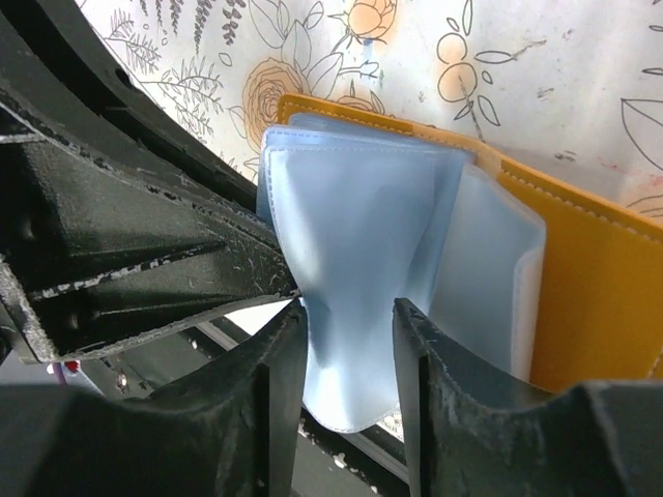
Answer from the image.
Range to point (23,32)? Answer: 4.5 in
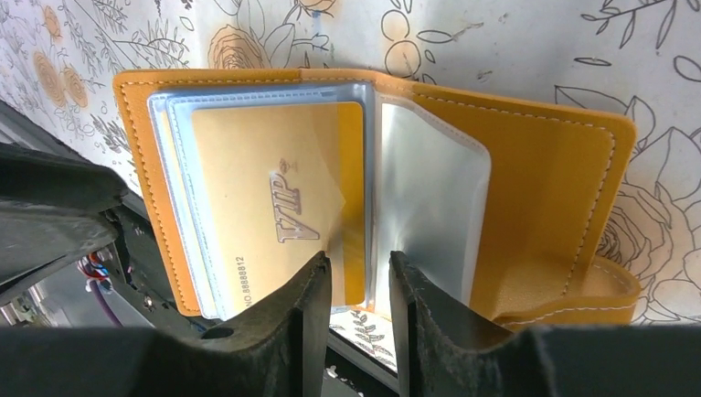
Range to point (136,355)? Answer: 1.3 in
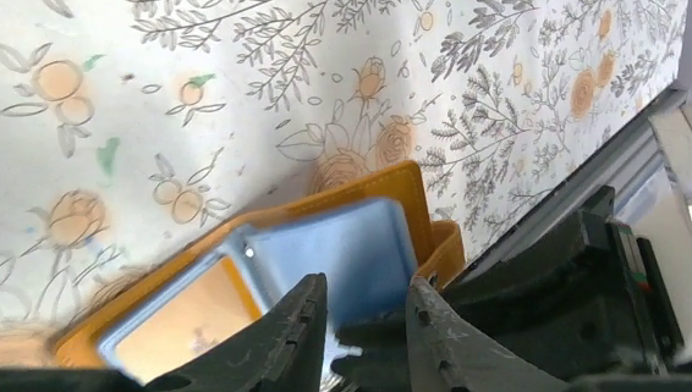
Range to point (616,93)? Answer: 18.1 in
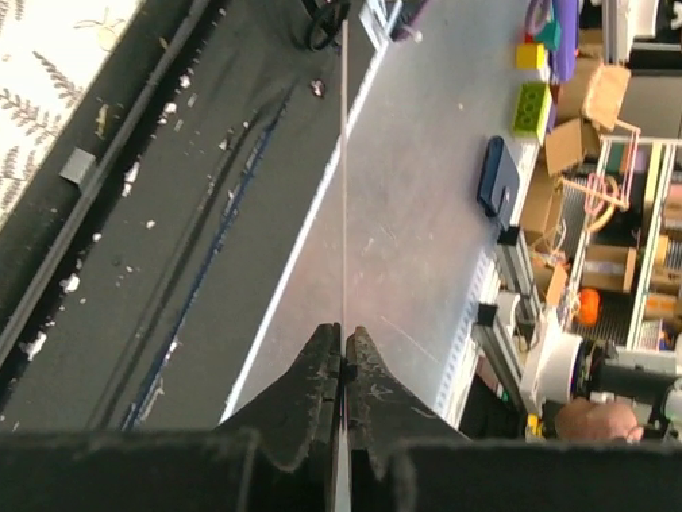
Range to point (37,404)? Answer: 8.6 in
